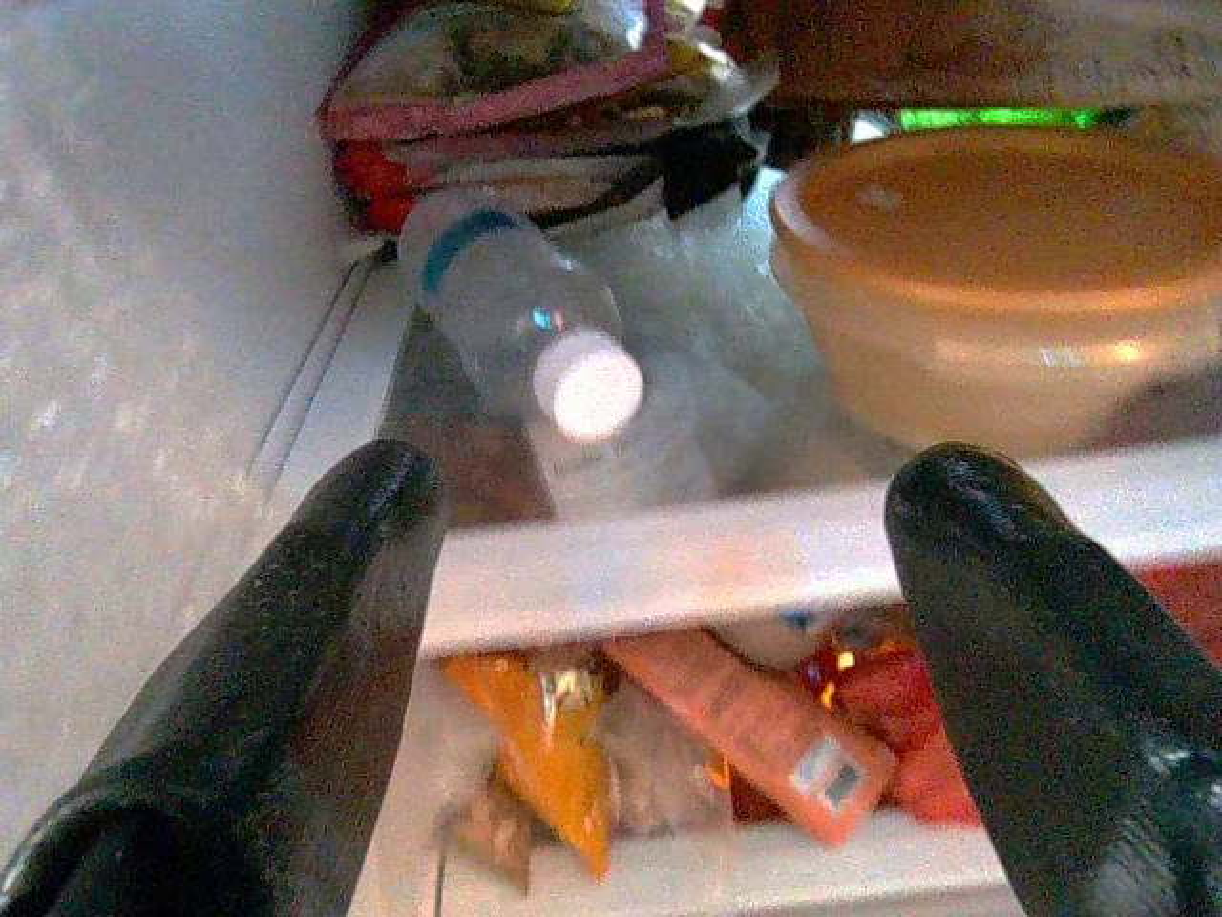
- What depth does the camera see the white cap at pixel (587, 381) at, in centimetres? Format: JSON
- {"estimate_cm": 24}
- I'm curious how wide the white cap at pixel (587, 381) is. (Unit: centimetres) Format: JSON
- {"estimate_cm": 3}
